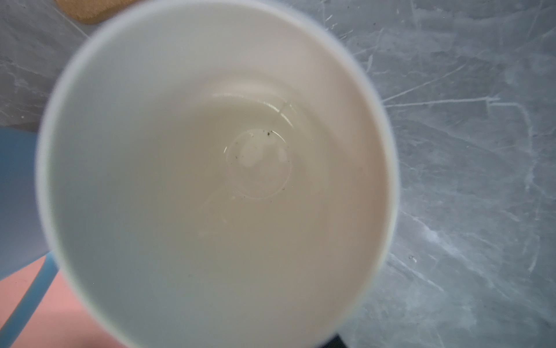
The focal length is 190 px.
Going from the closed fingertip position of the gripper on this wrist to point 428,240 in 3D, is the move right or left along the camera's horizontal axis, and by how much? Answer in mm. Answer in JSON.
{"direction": "right", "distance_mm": 122}

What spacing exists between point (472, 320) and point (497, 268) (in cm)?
4.4

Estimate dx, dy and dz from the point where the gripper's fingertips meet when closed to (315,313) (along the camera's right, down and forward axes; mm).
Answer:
(15, -8, -33)

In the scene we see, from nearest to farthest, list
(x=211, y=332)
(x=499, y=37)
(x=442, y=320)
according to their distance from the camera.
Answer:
(x=211, y=332) → (x=499, y=37) → (x=442, y=320)

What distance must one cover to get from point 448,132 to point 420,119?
0.02 m

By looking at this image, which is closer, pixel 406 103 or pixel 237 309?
pixel 237 309

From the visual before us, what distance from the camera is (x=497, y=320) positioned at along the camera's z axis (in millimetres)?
154

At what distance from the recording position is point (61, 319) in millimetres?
165

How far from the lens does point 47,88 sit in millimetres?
148

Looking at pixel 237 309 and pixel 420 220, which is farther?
pixel 420 220

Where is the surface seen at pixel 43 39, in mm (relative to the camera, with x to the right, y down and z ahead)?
(-170, -89, 145)

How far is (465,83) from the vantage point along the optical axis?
5.41 inches

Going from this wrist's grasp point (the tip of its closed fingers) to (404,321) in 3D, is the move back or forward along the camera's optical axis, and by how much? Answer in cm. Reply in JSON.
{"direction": "forward", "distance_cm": 6.3}

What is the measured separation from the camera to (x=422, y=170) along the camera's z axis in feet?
0.47

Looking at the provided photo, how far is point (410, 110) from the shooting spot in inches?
5.54

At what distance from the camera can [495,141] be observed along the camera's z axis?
0.14 m

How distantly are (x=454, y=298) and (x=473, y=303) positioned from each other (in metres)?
0.01

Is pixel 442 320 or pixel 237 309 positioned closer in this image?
pixel 237 309

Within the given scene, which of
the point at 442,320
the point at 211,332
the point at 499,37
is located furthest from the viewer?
the point at 442,320

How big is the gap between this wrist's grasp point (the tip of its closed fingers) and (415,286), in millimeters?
135

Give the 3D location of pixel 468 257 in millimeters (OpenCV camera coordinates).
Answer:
(152, 64, 150)

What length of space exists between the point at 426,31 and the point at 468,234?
143 millimetres

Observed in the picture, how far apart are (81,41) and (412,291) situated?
310 mm

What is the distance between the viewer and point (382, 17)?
5.33 inches

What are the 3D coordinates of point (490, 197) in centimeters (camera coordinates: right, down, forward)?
(16.3, 2.1, 14.5)

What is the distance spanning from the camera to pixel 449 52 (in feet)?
0.45

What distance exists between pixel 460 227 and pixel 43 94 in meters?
0.33
